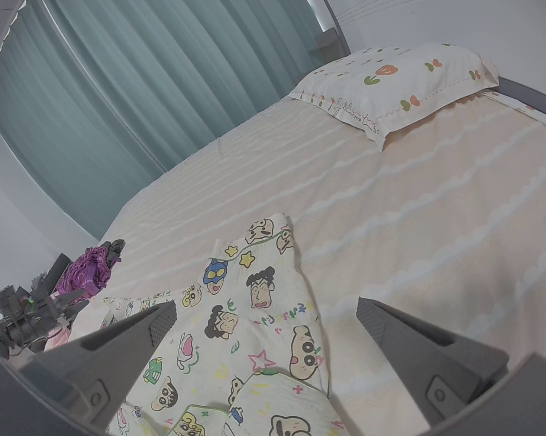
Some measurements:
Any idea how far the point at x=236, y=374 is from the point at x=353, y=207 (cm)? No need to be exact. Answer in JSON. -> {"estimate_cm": 25}
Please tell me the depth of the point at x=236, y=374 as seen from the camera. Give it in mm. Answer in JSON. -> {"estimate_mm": 167}
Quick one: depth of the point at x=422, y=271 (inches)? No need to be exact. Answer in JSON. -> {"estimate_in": 6}
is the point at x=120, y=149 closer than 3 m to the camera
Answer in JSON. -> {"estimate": true}
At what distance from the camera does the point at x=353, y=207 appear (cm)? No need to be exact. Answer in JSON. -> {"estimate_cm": 26}
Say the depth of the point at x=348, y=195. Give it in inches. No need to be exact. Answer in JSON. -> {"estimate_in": 11}
